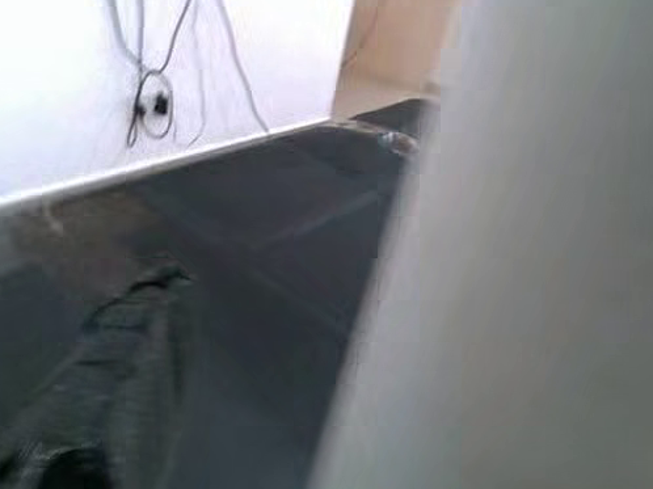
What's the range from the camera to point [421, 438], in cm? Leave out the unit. 6.2
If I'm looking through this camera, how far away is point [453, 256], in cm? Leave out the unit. 5.8
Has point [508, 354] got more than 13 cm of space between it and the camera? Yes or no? No
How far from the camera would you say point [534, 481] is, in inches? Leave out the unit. 2.3
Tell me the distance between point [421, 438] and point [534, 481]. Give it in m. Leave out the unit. 0.012
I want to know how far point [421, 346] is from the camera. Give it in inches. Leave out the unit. 2.4
